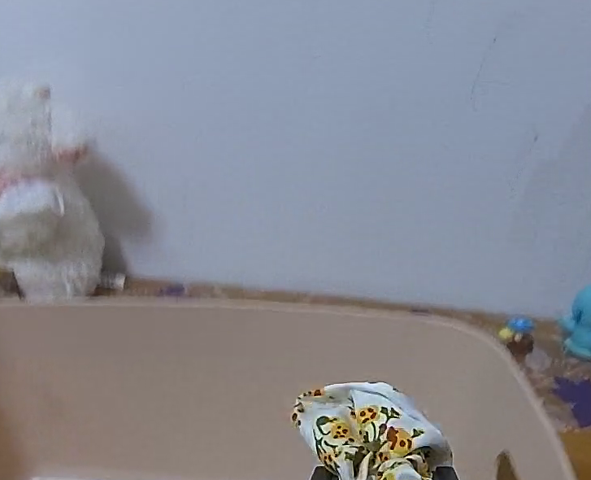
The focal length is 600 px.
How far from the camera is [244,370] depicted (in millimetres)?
312

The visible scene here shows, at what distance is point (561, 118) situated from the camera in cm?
52.4

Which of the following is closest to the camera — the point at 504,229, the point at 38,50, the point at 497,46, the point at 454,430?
the point at 454,430

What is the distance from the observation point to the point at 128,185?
64.3 cm

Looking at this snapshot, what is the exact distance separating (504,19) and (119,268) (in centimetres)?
48.0

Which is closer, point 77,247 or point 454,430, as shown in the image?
point 454,430

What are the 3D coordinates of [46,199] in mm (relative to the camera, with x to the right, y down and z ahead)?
(-235, -44, 540)

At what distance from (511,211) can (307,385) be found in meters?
0.338

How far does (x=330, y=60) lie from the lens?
0.558 m

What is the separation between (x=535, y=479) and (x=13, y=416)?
0.954 feet

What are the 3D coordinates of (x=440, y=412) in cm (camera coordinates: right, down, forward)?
(7.3, 8.7, 29.3)

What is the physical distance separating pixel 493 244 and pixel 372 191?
12.9cm

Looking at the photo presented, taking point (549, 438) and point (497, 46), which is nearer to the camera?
point (549, 438)

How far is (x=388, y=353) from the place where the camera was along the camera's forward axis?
0.299 m

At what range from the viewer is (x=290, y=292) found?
63.7 cm

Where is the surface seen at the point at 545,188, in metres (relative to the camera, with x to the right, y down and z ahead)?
(0.236, -0.055, 0.546)

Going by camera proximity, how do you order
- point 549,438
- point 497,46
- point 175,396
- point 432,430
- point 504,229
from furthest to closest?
1. point 504,229
2. point 497,46
3. point 175,396
4. point 549,438
5. point 432,430

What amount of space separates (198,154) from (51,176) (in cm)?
15.1

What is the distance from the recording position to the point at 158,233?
653 mm

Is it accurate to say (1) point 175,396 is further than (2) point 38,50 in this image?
No

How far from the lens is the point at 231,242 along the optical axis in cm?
63.6

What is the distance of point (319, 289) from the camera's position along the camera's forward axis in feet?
2.069

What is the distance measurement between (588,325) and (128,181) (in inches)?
19.13
